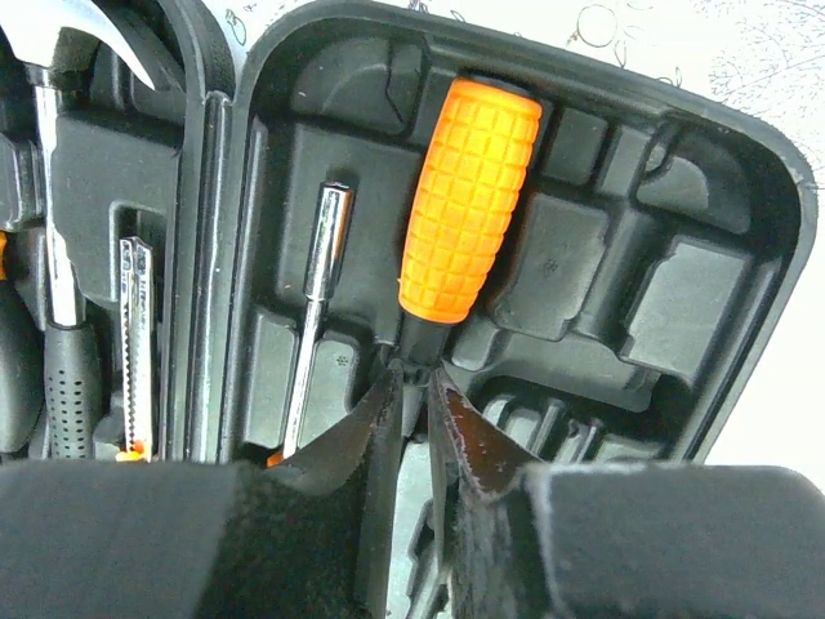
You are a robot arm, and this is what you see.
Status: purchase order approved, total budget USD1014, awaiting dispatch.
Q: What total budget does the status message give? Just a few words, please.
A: USD1014
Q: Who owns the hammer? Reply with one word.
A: Unknown
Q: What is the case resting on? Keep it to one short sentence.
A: It is on a white surface with thin dark line drawings.
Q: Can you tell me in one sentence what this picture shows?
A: A robot gripper is positioned over an open black tool case that holds a tool with a textured orange grip, a shiny metal rod-shaped tool, a hammer and a serrated blade.
Q: More than 6 centimeters wide: is that true of the orange-handled screwdriver located at (467, 194)?
A: No
